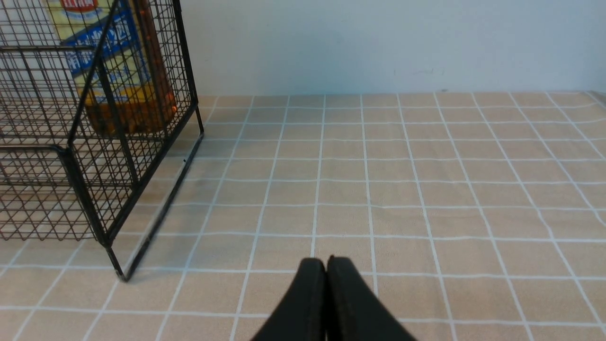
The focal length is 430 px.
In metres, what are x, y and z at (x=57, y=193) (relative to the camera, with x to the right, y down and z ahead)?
(-0.258, 0.015, 0.439)

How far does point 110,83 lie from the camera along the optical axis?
1.125ft

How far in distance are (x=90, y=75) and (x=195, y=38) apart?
0.312 metres

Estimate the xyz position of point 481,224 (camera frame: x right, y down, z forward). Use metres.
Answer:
(0.150, 0.041, 0.380)

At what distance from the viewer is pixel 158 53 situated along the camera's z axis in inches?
17.29

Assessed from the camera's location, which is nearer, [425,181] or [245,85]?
[425,181]

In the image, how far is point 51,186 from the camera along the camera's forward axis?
1.403ft

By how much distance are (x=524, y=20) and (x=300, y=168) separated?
13.76 inches

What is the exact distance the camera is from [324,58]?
581 millimetres

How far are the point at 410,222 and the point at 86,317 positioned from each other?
269 mm

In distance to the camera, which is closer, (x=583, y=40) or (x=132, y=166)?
(x=132, y=166)

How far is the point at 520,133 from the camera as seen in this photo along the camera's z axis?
51.4cm

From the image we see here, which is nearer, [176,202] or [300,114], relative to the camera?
[176,202]

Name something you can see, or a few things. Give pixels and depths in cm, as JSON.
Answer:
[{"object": "rack", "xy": [85, 189], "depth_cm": 28.9}]

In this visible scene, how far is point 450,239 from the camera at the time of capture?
36.6cm

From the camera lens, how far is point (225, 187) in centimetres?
44.2

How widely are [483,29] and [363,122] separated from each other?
195mm

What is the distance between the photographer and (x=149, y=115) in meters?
0.441
